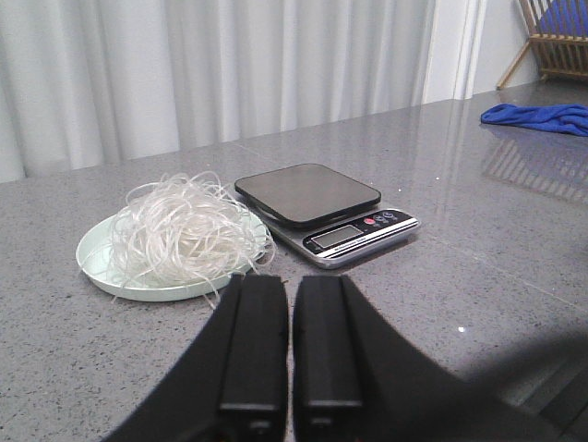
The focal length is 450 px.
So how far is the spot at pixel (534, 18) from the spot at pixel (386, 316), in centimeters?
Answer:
135.0 centimeters.
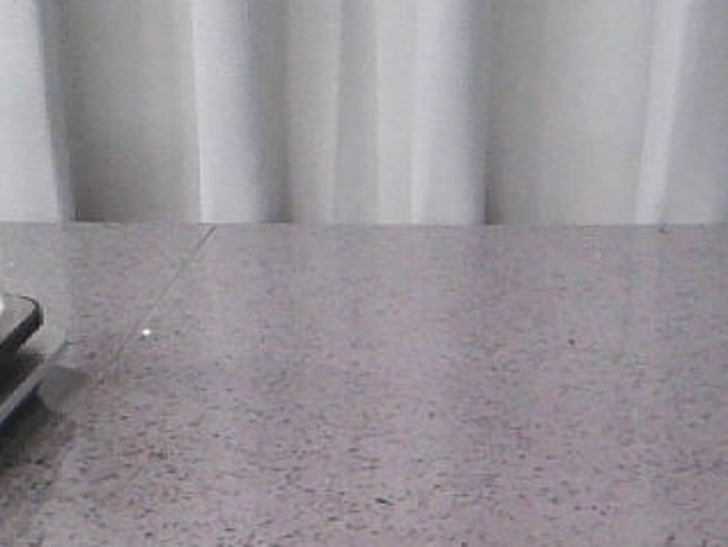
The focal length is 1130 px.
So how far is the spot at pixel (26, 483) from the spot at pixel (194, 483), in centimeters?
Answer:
5.8 centimeters.
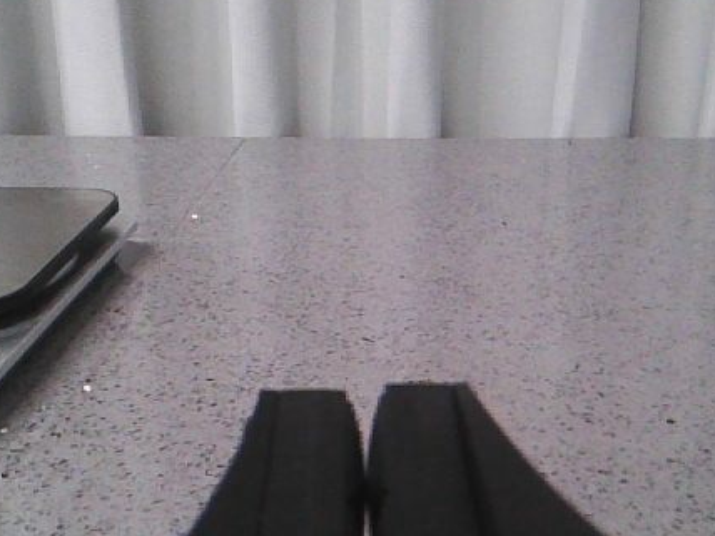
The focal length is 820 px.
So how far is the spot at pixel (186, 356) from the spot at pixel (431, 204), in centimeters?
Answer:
24.1 centimeters.
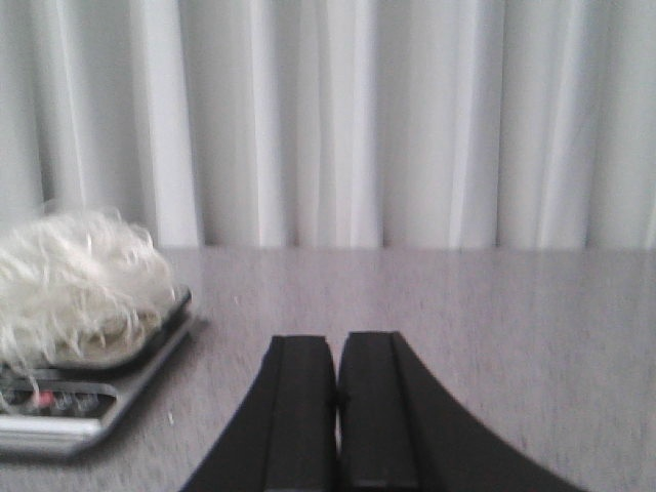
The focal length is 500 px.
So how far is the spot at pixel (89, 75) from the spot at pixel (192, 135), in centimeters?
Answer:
16.0 centimeters.
